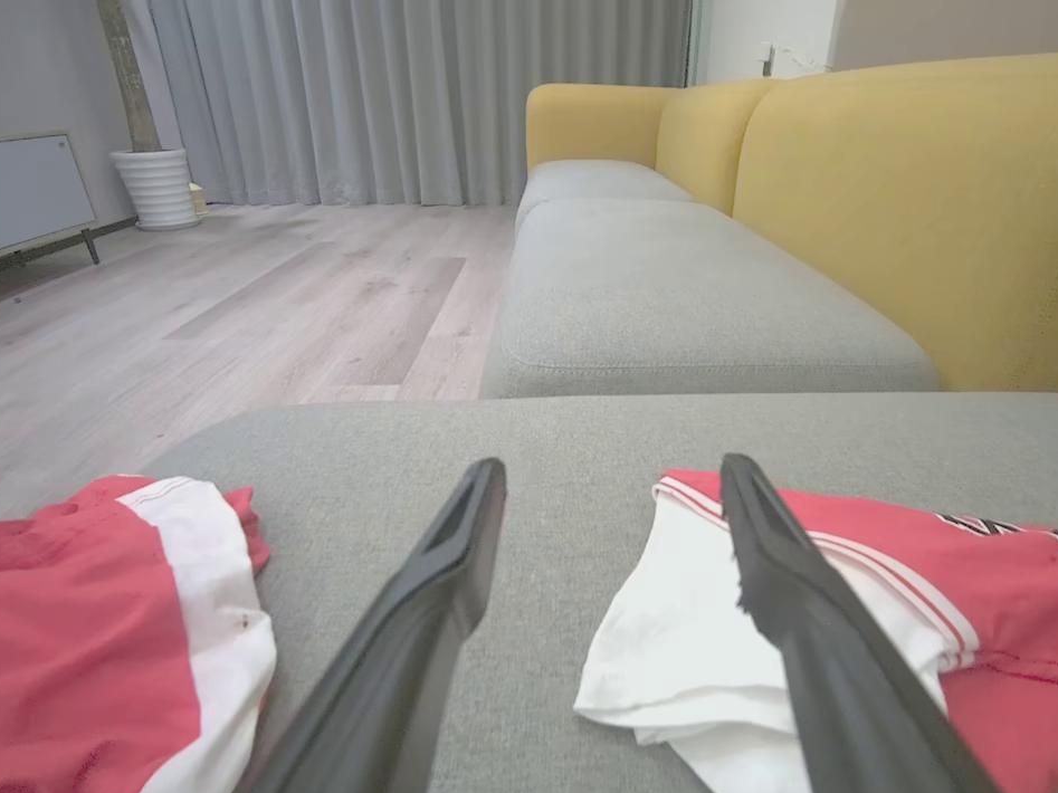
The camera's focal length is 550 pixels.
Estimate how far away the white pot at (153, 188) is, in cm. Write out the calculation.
True size ≈ 29.3 cm
Edges: (129, 194), (190, 181)
Size in pixels = √((190 − 129)² + (194 − 181)²) = 62 px
Depth = focal length × true size ÷ size in pixels = 550 × 29.3 ÷ 62 = 259.9 cm
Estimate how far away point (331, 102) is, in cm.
319.3
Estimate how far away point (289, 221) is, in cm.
292.5
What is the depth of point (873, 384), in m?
0.646
